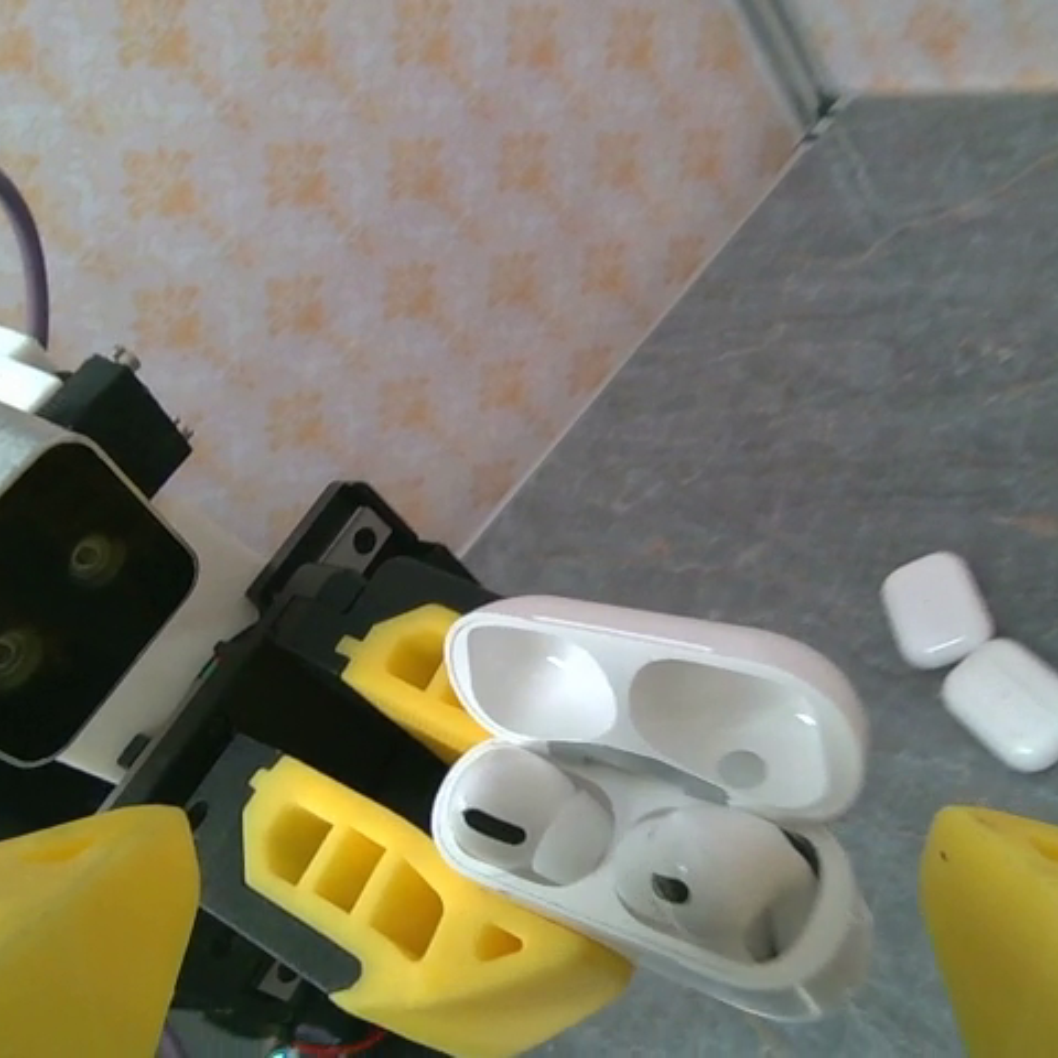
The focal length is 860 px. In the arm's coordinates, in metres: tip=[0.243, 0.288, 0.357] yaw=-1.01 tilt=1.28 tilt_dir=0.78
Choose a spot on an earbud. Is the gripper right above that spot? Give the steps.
Earbud: at (706, 871)
Going straight down, the gripper lands at: (637, 889)
Error right in the image ~ 0.010 m
Error up in the image ~ -0.001 m
Image right, in the arm's axes = (cos(yaw), sin(yaw)) = (cos(-1.01), sin(-1.01)) = (0.532, -0.847)
Image up, in the arm's axes = (-sin(yaw), cos(yaw)) = (0.847, 0.532)
Move = error right * image right + error up * image up = 0.010 * (0.532, -0.847) + (-0.001) * (0.847, 0.532) = (0.004, -0.009) m
Target = tip + move = (0.243, 0.288) + (0.004, -0.009) = (0.247, 0.279) m
Length of the move = sqrt(0.004**2 + (-0.009)**2) = 0.010 m
Lined up (within 0.02 m)? 0.010 < 0.02, so yes
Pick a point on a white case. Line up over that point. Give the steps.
White case: at (662, 710)
Going straight down, the gripper lands at: (637, 889)
Error right in the image ~ 0.009 m
Error up in the image ~ 0.019 m
Image right, in the arm's axes = (cos(yaw), sin(yaw)) = (cos(-1.01), sin(-1.01)) = (0.532, -0.847)
Image up, in the arm's axes = (-sin(yaw), cos(yaw)) = (0.847, 0.532)
Move = error right * image right + error up * image up = 0.009 * (0.532, -0.847) + 0.019 * (0.847, 0.532) = (0.021, 0.002) m
Target = tip + move = (0.243, 0.288) + (0.021, 0.002) = (0.264, 0.290) m
Length of the move = sqrt(0.021**2 + 0.002**2) = 0.021 m
Lined up to begin with (within 0.02 m)? 0.021 >= 0.02, so no
